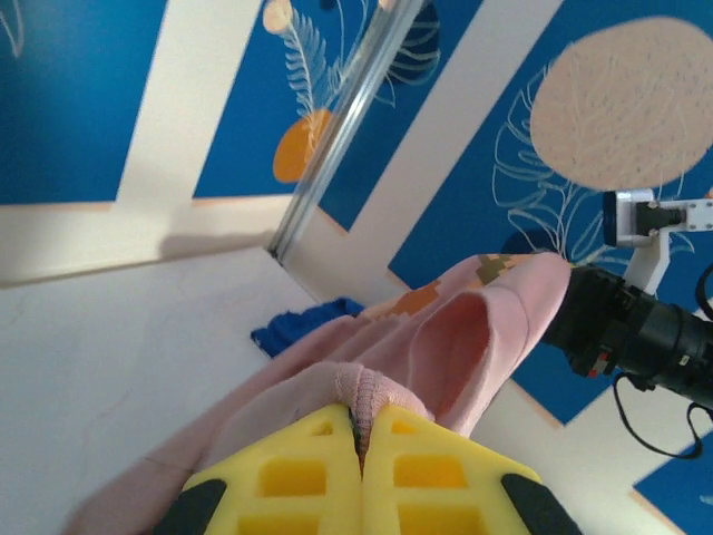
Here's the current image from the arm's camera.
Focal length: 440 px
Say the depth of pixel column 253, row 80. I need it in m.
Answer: 0.647 metres.
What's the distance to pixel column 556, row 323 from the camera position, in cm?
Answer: 30.8 centimetres.
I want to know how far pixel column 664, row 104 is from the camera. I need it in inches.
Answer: 23.0 inches.
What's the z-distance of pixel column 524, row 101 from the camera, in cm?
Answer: 68.3 centimetres.
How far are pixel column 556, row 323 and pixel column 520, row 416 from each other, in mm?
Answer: 521 millimetres.
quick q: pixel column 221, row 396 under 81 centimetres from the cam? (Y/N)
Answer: Y.
